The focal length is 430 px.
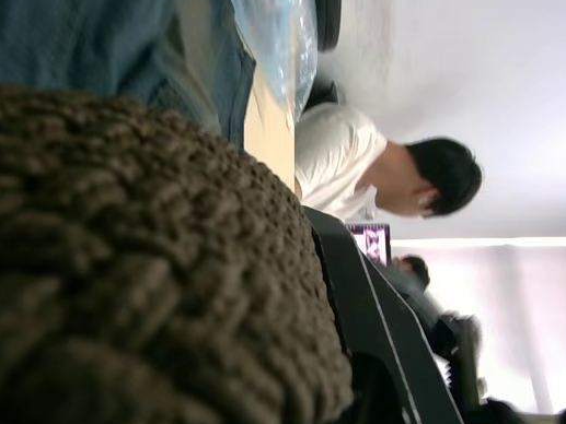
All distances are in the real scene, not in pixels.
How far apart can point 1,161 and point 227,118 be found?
1.151ft

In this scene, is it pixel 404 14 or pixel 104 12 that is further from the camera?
pixel 404 14

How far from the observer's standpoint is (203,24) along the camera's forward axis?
340 millimetres

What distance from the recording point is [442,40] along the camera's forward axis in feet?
2.913

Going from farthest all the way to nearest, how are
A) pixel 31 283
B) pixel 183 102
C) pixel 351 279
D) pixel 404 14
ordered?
pixel 404 14 > pixel 183 102 > pixel 351 279 > pixel 31 283

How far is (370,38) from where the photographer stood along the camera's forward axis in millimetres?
878

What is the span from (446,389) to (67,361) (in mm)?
50

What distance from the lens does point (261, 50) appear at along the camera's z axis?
1.643 ft

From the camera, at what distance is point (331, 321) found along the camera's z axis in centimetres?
6.4

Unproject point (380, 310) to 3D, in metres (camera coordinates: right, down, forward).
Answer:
(0.015, 0.015, 0.068)

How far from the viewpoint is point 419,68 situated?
96.5cm

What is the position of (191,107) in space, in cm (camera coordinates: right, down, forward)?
(-6.7, -7.5, 30.5)

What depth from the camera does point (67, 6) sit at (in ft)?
0.623

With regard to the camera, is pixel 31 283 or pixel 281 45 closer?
pixel 31 283

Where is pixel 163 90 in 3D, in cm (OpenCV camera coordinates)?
(-7.5, -7.6, 26.4)

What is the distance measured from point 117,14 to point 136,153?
202 mm

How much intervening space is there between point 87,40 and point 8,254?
0.630 feet

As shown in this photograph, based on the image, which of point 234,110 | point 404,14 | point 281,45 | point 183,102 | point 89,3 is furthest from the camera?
point 404,14

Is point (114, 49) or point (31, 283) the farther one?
point (114, 49)

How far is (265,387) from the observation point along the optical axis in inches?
1.88

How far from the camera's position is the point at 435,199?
3.286 ft

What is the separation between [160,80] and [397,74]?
32.68 inches
